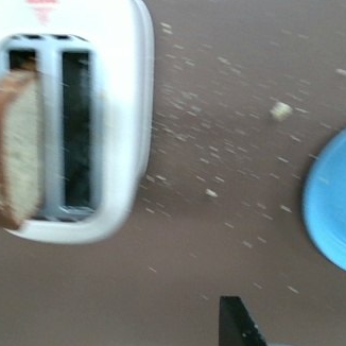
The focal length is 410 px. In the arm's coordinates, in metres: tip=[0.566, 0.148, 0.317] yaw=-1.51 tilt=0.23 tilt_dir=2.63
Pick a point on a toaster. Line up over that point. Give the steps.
Toaster: pixel (111, 39)
Spot straight below the gripper: (141, 159)
Error right in the picture ≈ -0.018 m
Error up in the picture ≈ 0.100 m
Picture right, in the arm's axes = (cos(yaw), sin(yaw)) = (cos(-1.51), sin(-1.51)) = (0.061, -0.998)
Picture up, in the arm's axes = (-sin(yaw), cos(yaw)) = (0.998, 0.061)
Move = error right × picture right + error up × picture up = -0.018 × (0.061, -0.998) + 0.100 × (0.998, 0.061) = (0.099, 0.024) m
Goal = tip + move = (0.566, 0.148) + (0.099, 0.024) = (0.665, 0.172) m
Length of the move = √(0.099² + 0.024²) = 0.102 m
Lined up already (within 0.02 m)? 0.102 ≥ 0.02, so no
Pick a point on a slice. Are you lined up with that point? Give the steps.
Slice: pixel (13, 150)
Spot straight below the gripper: (141, 159)
Error right in the picture ≈ -0.077 m
Error up in the picture ≈ 0.032 m
Picture right, in the arm's axes = (cos(yaw), sin(yaw)) = (cos(-1.51), sin(-1.51)) = (0.061, -0.998)
Picture up, in the arm's axes = (-sin(yaw), cos(yaw)) = (0.998, 0.061)
Move = error right × picture right + error up × picture up = -0.077 × (0.061, -0.998) + 0.032 × (0.998, 0.061) = (0.027, 0.079) m
Goal = tip + move = (0.566, 0.148) + (0.027, 0.079) = (0.593, 0.227) m
Length of the move = √(0.027² + 0.079²) = 0.083 m
Lined up (within 0.02 m)? 0.083 ≥ 0.02, so no
